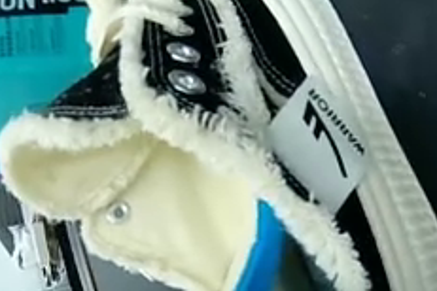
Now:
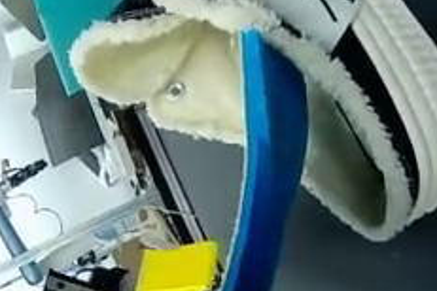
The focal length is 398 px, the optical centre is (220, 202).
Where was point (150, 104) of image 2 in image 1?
[86, 224]
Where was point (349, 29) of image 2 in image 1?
[354, 189]
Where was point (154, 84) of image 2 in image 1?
[94, 199]
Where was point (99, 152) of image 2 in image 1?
[16, 231]
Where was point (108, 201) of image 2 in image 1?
[18, 286]
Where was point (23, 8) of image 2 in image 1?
out of view
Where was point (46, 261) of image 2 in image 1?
out of view
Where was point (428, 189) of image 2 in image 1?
out of view
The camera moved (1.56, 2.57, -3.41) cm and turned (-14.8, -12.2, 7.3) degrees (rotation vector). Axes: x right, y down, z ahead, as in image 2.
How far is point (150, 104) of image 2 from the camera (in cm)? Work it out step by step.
Match in image 1: (86, 224)
Lens distortion: too large to triangulate
Depth ≈ 21.0 cm
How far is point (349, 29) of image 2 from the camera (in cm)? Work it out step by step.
Match in image 1: (354, 189)
Lens distortion: too large to triangulate
Depth ≈ 14.1 cm
